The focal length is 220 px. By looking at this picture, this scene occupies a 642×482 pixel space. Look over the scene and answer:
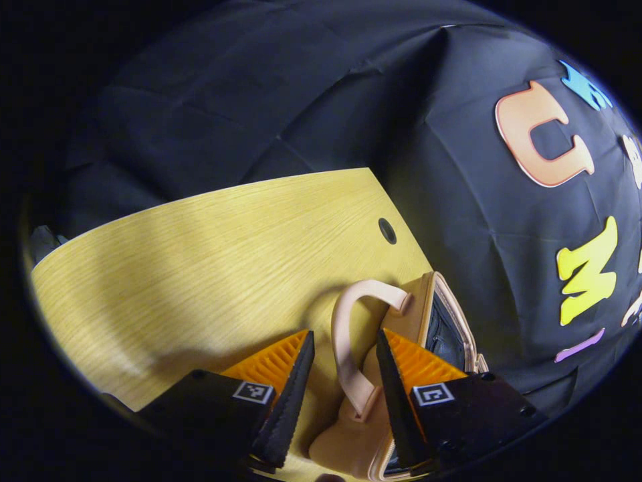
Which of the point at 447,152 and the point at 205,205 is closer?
the point at 205,205

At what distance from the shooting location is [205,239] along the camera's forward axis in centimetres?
11.0

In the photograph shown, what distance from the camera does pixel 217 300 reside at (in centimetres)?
10.2

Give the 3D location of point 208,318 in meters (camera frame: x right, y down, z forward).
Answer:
(-0.061, 0.045, 0.094)

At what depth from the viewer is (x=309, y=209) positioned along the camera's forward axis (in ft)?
0.639

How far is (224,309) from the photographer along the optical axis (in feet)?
0.337

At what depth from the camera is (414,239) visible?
17.10 inches

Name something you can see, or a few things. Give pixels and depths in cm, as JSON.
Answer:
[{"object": "handle", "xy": [343, 335], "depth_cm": 12.6}]

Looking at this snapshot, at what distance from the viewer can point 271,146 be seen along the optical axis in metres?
0.433

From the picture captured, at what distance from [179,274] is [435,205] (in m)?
0.452

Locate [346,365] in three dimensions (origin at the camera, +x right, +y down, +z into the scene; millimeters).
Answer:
(13, 91, 114)

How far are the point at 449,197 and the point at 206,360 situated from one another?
1.552ft

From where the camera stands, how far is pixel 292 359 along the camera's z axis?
0.093 meters

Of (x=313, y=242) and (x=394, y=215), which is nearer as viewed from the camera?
(x=313, y=242)

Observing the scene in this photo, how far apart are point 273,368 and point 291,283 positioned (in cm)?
7.1

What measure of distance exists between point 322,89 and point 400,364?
48.4 centimetres

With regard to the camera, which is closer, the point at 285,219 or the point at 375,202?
the point at 285,219

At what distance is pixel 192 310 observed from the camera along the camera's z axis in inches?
3.51
